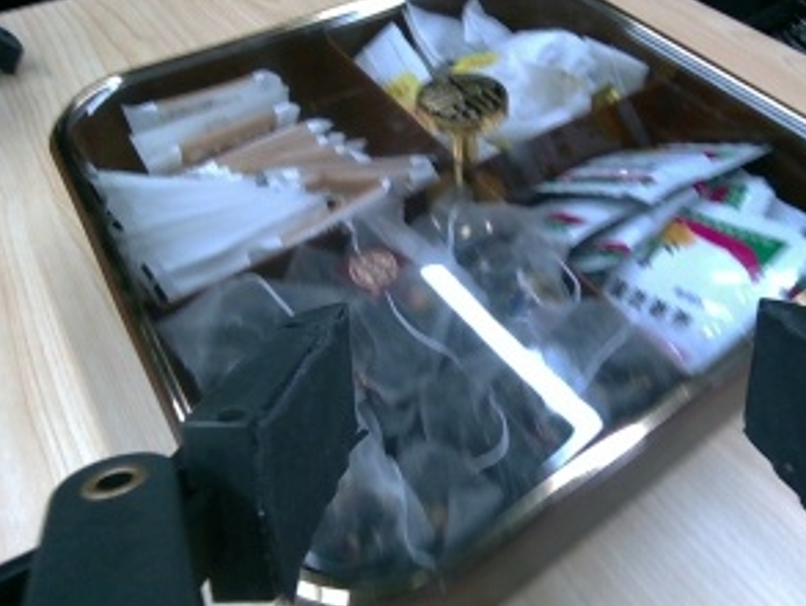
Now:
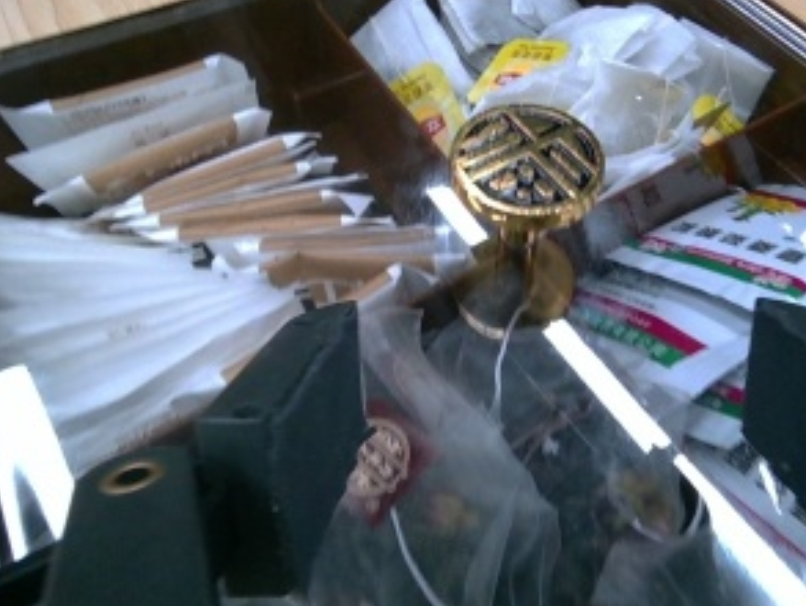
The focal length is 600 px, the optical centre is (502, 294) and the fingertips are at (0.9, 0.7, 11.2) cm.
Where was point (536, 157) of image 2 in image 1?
[468, 98]
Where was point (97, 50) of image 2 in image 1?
[180, 72]
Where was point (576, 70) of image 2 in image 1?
[505, 68]
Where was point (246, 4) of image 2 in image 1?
[280, 41]
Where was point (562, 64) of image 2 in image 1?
[495, 65]
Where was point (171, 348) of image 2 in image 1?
[244, 228]
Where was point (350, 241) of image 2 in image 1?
[356, 168]
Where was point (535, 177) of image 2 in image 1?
[467, 108]
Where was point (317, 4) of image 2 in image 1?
[328, 39]
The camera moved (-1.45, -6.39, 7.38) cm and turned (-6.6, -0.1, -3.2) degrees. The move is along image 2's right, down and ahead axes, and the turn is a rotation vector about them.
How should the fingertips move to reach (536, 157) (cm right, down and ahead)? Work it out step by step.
Match in image 1: (468, 98)
Lens distortion: small
With the camera's turn undone = (468, 98) rotated by (6.6, 0.1, 3.2) degrees = (481, 17)
Disparity in y = 17 - 157 = -140 px
Pixels from centre = 17 - 294 = -277 px
Depth = (focal length * move down - pixels from centre * move ahead) / disparity = (600 * (-6.39) - (-277) * 7.38) / (-140) = (-3834 - (-2044.26)) / (-140) = -1789.74 / (-140) = 12.8 cm
Right of the camera = (x - centre x) * depth / focal length = (536 - 502) * 12.8 / 600 = 0.7 cm
Down from the camera = (y - centre y) * depth / focal length = (157 - 294) * 12.8 / 600 = -2.9 cm
From the fingertips = (right, down, depth) - fingertips = (0.7, -2.9, 12.8) - (0.9, 0.7, 11.2) = (-0.2, -3.6, 1.6) cm
Between the fingers? no
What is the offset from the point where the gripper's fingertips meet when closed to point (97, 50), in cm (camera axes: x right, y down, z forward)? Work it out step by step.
Match in image 1: (180, 72)
Lens distortion: small
With the camera's turn undone = (180, 72) rotated by (6.6, 0.1, 3.2) degrees = (180, -29)
Disparity in x = 180 - 97 = 83 px
Pixels from centre = 180 - 502 = -322 px
Depth = (focal length * move right - pixels from centre * move ahead) / disparity = (600 * (-1.45) - (-322) * 7.38) / 83 = (-870 - (-2376.36)) / 83 = 1506.36 / 83 = 18.1 cm
Right of the camera: about -12.3 cm
Down from the camera: about -7.5 cm
From the fingertips = (right, down, depth) - fingertips = (-12.3, -7.5, 18.1) - (0.9, 0.7, 11.2) = (-13.2, -8.2, 6.9) cm
Between the fingers? no
